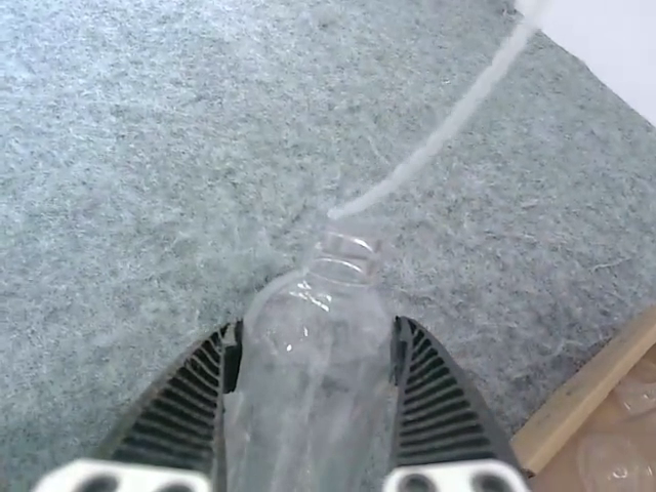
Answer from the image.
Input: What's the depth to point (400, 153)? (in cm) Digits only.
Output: 30.6
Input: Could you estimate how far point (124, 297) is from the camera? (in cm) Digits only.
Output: 22.7
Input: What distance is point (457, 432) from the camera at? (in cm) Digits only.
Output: 8.9
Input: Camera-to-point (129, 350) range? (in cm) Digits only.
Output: 21.4
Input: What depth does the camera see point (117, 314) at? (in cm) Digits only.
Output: 22.2
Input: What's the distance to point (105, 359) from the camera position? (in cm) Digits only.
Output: 21.0
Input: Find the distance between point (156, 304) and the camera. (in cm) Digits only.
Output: 22.7
